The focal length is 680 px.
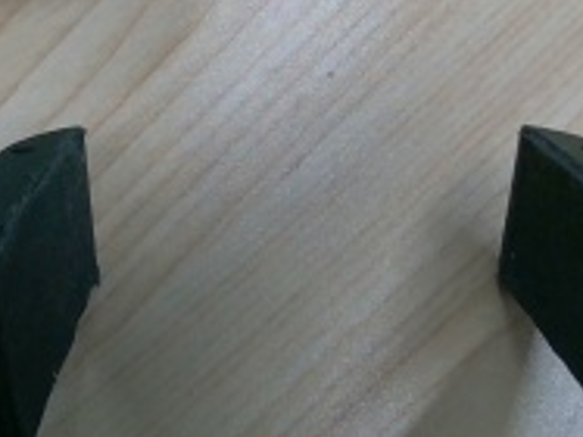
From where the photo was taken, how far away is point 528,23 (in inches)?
5.05

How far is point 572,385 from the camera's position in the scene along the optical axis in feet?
0.332

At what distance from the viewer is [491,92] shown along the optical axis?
121 mm

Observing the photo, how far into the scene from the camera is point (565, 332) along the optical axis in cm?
8.4

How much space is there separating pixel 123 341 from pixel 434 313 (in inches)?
1.85

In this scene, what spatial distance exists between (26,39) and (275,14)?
0.046 meters

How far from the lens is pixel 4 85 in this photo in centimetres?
11.6

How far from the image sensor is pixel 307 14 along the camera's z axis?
126mm

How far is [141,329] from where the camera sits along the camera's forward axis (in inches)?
3.96

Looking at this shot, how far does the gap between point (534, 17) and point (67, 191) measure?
0.306 ft

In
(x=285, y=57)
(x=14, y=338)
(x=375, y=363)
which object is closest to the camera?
(x=14, y=338)

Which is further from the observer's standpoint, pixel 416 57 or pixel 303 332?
pixel 416 57

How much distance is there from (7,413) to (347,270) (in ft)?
0.179

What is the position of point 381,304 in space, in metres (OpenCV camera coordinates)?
(0.014, 0.013, 0.104)

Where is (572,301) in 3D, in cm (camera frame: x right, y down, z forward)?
(3.3, 1.0, 8.2)

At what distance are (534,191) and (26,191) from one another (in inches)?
2.48

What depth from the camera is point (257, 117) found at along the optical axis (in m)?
0.116

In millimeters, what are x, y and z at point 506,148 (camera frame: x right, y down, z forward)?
(36, -12, 117)

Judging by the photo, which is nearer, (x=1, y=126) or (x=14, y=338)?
(x=14, y=338)

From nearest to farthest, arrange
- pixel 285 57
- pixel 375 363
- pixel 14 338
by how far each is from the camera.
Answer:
pixel 14 338 → pixel 375 363 → pixel 285 57

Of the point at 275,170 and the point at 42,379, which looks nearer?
the point at 42,379

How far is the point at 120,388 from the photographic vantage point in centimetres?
9.7

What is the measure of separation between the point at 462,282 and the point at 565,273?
0.024m
